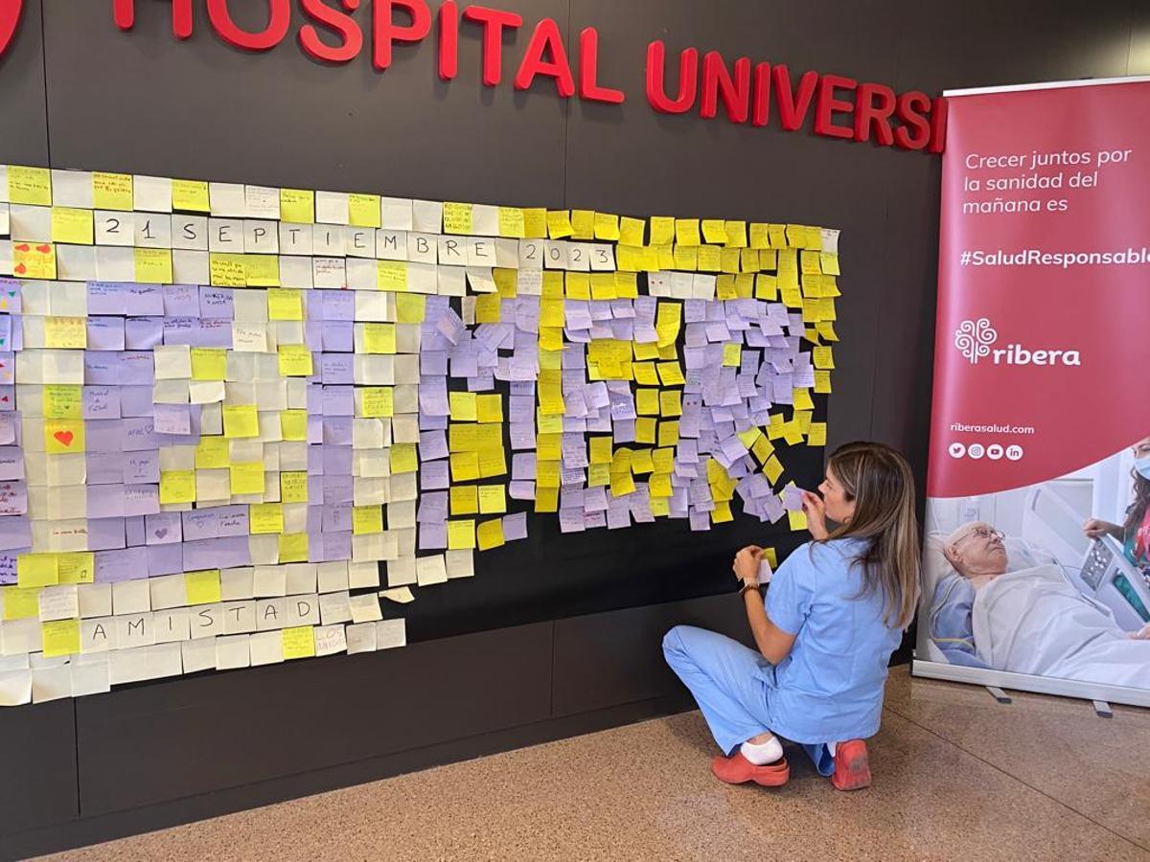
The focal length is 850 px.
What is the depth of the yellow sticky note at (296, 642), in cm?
233.4
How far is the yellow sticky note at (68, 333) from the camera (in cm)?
200.4
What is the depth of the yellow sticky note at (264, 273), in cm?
217.6
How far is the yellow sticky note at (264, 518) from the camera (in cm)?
227.3
